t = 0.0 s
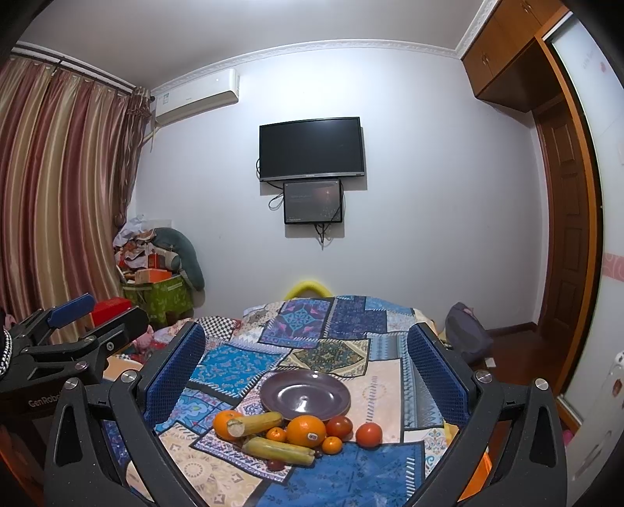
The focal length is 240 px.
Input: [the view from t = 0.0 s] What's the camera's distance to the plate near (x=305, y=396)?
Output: Roughly 0.47 metres.
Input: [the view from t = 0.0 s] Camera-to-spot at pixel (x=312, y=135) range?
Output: Roughly 1.50 metres.
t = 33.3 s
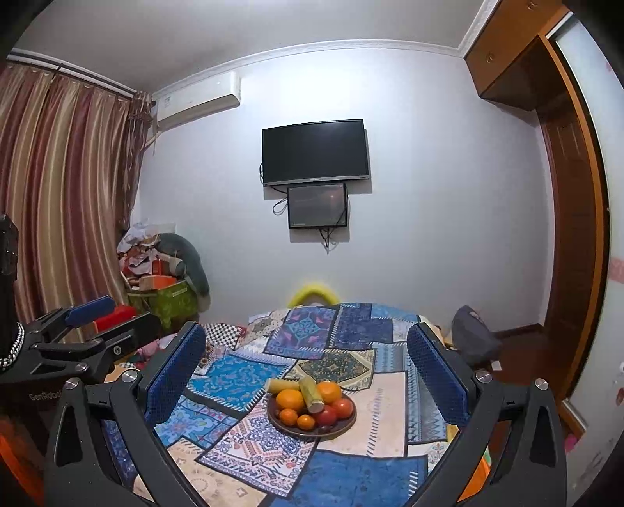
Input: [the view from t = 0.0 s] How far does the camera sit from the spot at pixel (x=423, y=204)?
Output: Roughly 1.50 metres.
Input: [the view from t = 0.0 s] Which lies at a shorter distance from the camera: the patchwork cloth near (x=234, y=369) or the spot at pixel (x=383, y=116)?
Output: The patchwork cloth near (x=234, y=369).
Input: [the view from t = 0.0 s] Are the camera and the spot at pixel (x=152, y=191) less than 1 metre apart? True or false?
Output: False.
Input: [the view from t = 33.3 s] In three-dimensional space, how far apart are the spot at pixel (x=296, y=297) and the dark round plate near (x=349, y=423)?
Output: Roughly 1.33 metres.
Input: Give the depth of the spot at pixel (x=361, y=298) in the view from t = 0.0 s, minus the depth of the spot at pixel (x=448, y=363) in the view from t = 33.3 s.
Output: 0.88 metres.
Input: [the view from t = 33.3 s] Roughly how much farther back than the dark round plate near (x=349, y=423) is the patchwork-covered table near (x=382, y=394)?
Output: Roughly 0.08 metres.
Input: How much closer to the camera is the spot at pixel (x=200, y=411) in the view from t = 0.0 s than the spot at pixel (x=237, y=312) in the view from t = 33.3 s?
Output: 1.45 metres.
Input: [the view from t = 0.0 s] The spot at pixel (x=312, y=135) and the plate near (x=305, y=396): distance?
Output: Roughly 1.54 metres.
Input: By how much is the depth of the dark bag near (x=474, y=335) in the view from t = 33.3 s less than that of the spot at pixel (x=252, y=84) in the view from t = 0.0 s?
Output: 0.31 metres.
